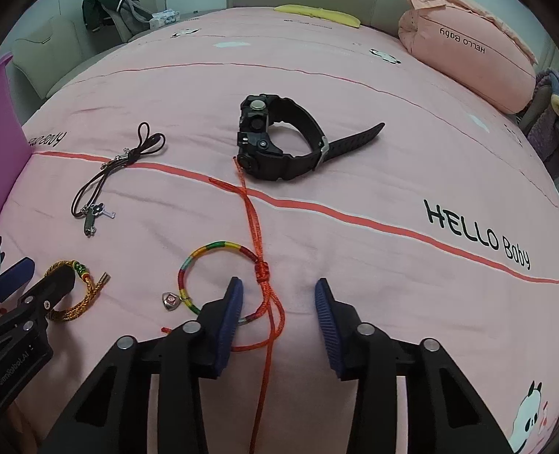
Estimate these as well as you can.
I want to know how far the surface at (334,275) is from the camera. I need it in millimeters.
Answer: 117 mm
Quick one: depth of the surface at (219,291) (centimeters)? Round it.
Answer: 11 cm
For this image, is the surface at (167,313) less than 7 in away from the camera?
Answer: yes
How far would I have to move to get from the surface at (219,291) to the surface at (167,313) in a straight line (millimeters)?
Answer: 30 mm
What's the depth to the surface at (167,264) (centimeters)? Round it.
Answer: 11 cm
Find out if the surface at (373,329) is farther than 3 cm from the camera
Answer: yes
